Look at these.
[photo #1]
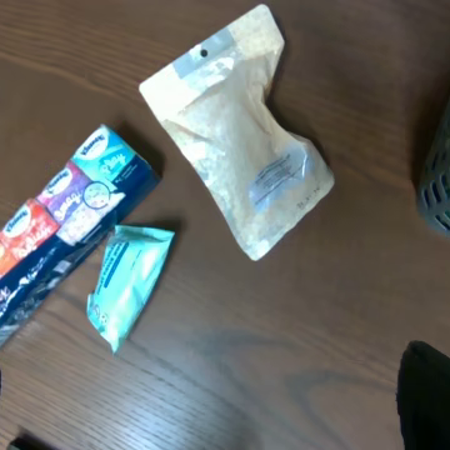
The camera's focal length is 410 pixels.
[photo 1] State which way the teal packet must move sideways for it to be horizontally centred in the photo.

right

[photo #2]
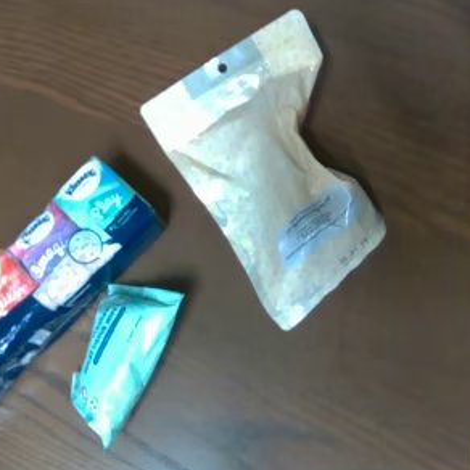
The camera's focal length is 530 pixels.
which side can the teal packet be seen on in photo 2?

left

